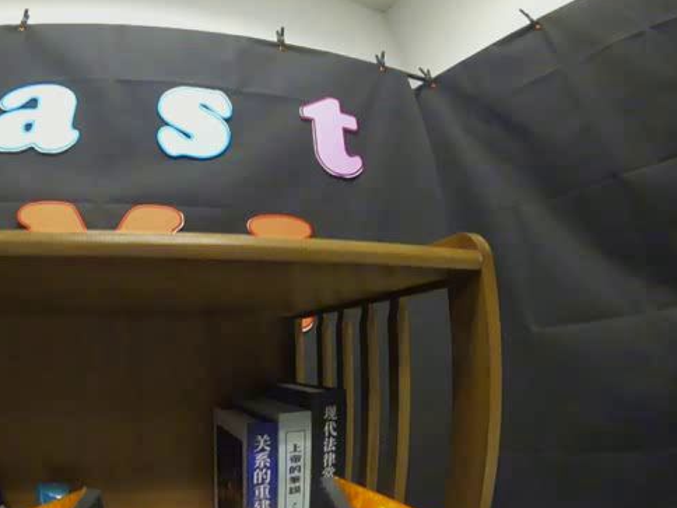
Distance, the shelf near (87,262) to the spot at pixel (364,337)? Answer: 288 millimeters
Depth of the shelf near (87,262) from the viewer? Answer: 216 millimeters
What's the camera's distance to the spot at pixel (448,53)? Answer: 1804 millimeters
